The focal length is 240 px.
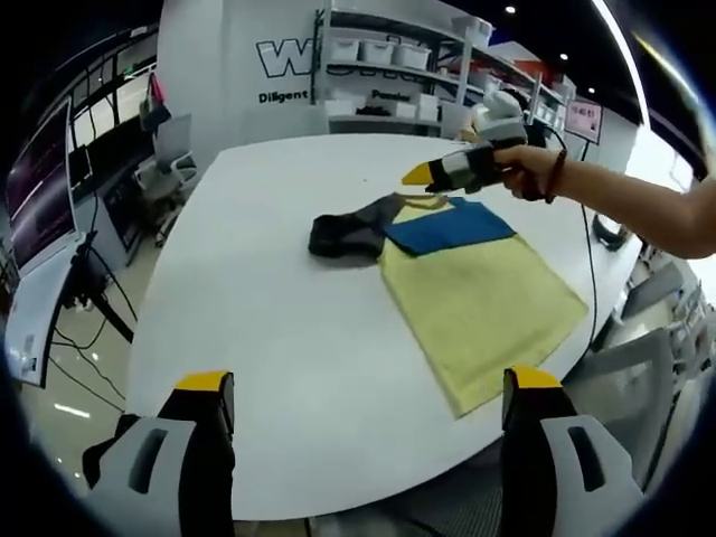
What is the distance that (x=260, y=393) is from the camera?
0.204 metres

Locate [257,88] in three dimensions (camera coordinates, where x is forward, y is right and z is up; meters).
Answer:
(1.792, -1.120, 1.903)

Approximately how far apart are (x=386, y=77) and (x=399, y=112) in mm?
681

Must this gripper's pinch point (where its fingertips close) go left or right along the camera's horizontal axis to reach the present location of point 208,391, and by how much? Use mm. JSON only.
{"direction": "left", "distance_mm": 59}

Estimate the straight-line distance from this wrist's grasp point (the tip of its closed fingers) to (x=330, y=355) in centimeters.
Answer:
13.5

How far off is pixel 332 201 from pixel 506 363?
43.5 centimetres

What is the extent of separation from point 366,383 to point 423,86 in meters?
3.408

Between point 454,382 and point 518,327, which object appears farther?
point 518,327

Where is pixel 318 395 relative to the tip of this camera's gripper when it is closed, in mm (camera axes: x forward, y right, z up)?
(87, -43, -77)

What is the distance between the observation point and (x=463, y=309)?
0.303 m

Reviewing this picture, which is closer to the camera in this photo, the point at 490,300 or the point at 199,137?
the point at 490,300

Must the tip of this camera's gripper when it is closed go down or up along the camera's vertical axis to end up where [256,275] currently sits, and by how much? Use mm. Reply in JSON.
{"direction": "up", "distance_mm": 40}

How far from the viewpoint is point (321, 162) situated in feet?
2.232

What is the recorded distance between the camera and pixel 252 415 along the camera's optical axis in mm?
185

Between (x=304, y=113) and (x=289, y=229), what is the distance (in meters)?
0.918

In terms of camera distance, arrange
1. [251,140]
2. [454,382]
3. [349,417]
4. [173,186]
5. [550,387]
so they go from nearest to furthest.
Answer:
[550,387] < [349,417] < [454,382] < [251,140] < [173,186]

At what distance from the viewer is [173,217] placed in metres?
1.479

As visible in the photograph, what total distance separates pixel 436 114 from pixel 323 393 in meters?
2.798

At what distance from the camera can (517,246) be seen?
429mm

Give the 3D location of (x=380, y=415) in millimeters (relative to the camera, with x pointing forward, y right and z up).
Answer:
(201, 17, -145)

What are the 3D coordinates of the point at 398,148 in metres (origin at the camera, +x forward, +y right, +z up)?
(0.880, 0.145, 0.493)

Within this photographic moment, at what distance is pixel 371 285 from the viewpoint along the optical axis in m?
0.326

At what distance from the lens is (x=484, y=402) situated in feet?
0.680

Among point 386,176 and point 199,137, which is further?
point 199,137

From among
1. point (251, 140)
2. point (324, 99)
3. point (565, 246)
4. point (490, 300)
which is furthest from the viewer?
point (324, 99)

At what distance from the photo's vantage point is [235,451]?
0.152 metres

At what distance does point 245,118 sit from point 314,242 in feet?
3.209
